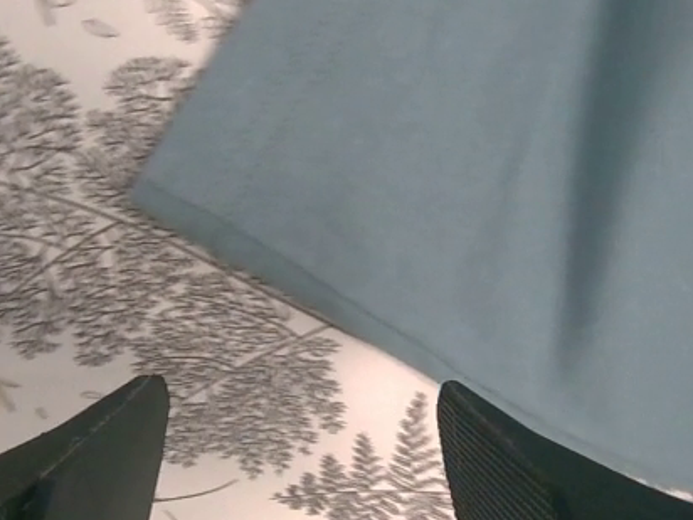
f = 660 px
camera range to the spot at <103, 322> (centimeters): 16.4
the spot at <330, 155> camera depth (centimeters): 16.7
the spot at <473, 39> camera distance (centimeters): 16.8
